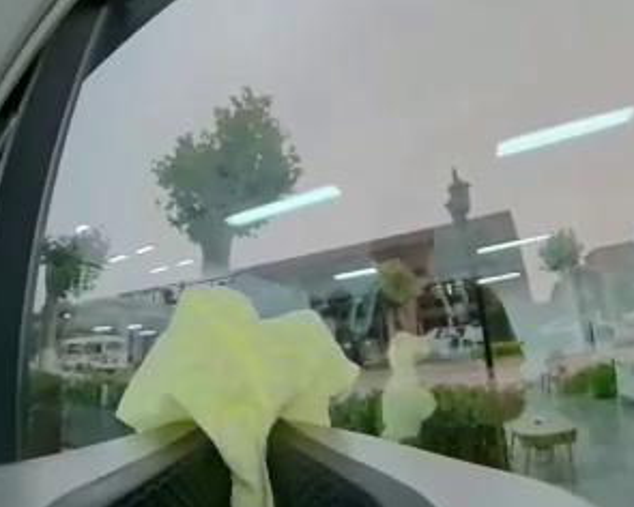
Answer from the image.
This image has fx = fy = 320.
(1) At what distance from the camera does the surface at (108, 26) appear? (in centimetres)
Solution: 91.8 cm
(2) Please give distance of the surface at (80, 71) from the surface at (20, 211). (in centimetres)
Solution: 54.0 cm
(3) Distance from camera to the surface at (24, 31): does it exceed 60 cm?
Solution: yes
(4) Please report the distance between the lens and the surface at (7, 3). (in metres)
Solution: 0.808 m
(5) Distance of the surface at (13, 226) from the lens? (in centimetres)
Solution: 57.3 cm
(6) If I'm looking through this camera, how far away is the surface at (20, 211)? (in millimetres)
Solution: 592 mm
